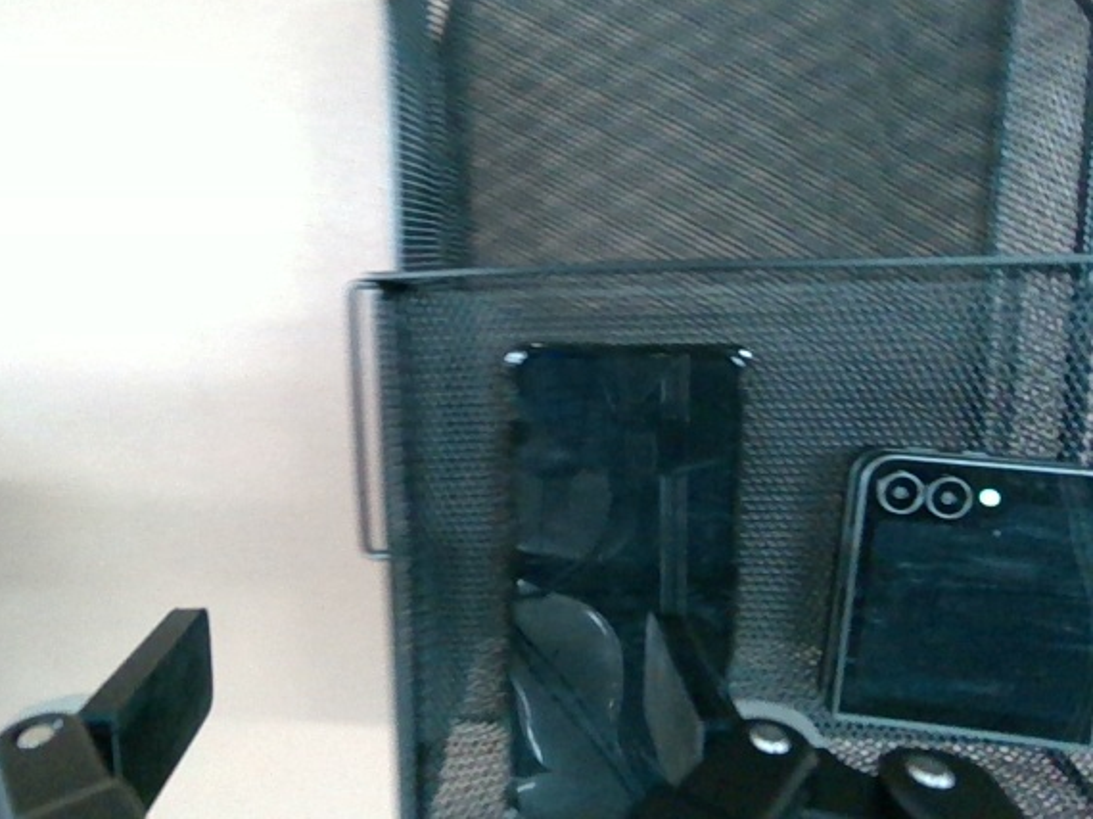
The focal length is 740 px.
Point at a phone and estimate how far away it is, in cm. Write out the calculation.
Pixel: (963, 612)
Opposite edges: (957, 732), (979, 455)
Size in pixels = sqrt((979 - 957)^2 + (732 - 455)^2) = 278 px
Real size ≈ 8.4 cm
Depth = focal length * real size / size in pixels = 740 * 8.4 / 278 = 22.4 cm
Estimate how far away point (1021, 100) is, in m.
0.317
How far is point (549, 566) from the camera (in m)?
0.235
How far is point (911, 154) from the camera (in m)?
0.326
